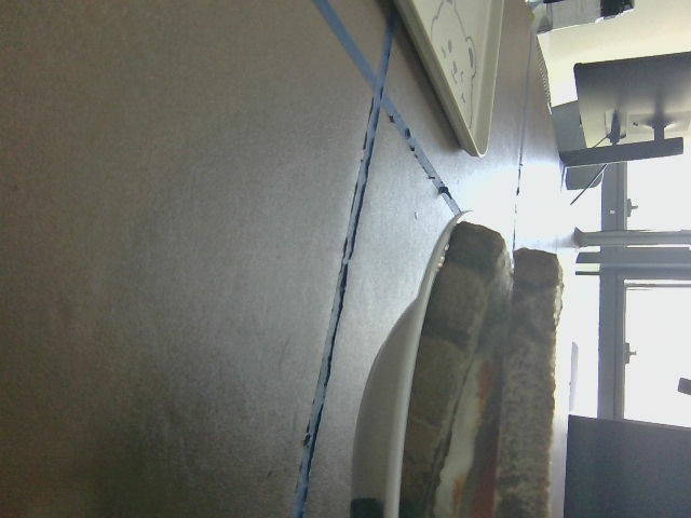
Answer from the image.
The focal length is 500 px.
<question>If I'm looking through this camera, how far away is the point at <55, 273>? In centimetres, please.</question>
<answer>13.9</answer>
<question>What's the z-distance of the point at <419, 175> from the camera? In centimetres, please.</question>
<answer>39.3</answer>
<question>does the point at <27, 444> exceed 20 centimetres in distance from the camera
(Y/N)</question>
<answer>N.</answer>
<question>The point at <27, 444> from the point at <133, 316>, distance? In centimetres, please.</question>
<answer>4.5</answer>
